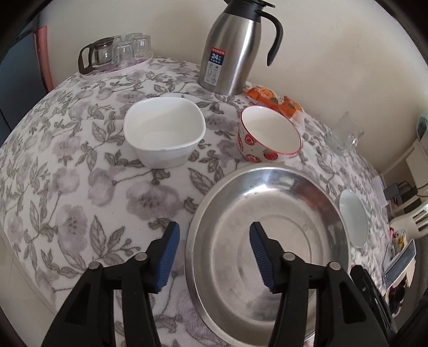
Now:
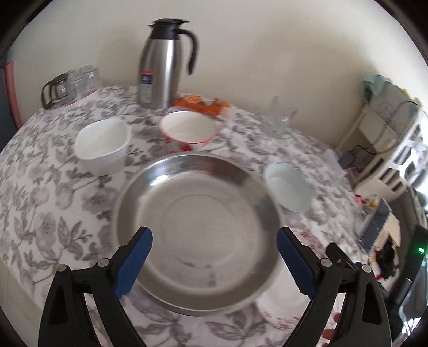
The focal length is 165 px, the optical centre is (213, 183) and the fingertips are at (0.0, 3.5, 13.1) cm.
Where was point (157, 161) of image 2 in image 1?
[241, 167]
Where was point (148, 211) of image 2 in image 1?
[226, 231]
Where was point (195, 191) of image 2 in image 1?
[277, 212]
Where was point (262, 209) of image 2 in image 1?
[335, 241]
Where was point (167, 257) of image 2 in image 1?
[237, 286]
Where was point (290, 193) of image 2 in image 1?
[349, 223]
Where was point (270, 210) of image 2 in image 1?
[342, 244]
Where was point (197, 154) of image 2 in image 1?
[287, 170]
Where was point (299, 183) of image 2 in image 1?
[359, 214]
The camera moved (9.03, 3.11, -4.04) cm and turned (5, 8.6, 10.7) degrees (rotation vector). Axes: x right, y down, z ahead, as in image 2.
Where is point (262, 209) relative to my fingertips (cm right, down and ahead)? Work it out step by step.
Match in image 1: (335, 241)
Lens distortion: too large to triangulate
Depth by eye ~ 24.8 cm
Right of the camera ~ 7.6 cm
Down from the camera ~ 4.0 cm
From the fingertips = (right, down, depth) - fingertips = (7.6, 4.0, 24.8) - (0.0, 3.5, 13.1) = (7.6, 0.5, 11.7) cm
If I closed now, would that point be between the fingertips? no
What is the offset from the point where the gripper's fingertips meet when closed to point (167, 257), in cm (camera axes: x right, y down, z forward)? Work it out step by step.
Match in image 1: (237, 286)
Lens distortion: too large to triangulate
Depth by eye ~ 18.5 cm
Right of the camera ~ -5.7 cm
Down from the camera ~ 9.3 cm
From the fingertips = (right, down, depth) - fingertips = (-5.7, 9.3, 18.5) - (0.0, 3.5, 13.1) = (-5.7, 5.8, 5.4) cm
If I closed now, would that point be between the fingertips? no
